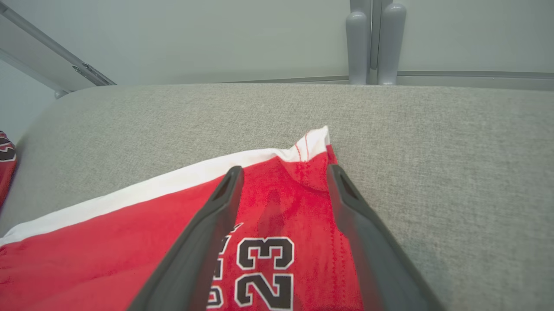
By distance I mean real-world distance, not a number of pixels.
1. Please estimate how far point <61, 282> lies from point <384, 29>.
The distance is about 19.3 inches.
2. Can you see whether point <384, 29> or point <341, 110> is farther from the camera?
I think point <384, 29>.
3. Let me know the depth of point <365, 147>.
Point <365, 147> sits about 5.4 inches away.
4. which of point <172, 187> and point <48, 19> does the camera see from farther away
My answer is point <48, 19>.
5. Say the depth of point <315, 93>.
The camera is 7.2 inches from point <315, 93>.
